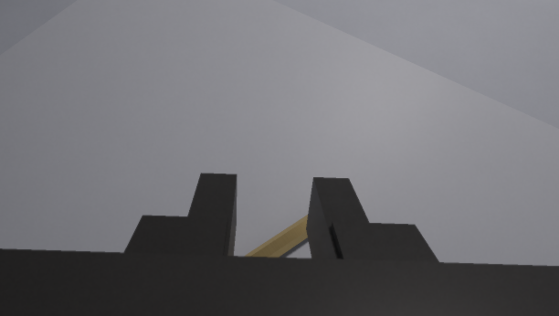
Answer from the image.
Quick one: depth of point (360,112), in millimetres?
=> Point (360,112) sits about 186 millimetres away.
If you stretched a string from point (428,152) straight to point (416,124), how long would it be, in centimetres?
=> Roughly 1.8 centimetres in a straight line.
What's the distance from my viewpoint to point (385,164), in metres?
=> The camera is 0.172 metres from point (385,164).
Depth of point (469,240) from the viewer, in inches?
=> Looks like 6.2 inches.
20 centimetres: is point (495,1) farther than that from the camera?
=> yes
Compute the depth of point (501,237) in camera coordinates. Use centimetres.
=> Point (501,237) sits about 15.9 centimetres away.
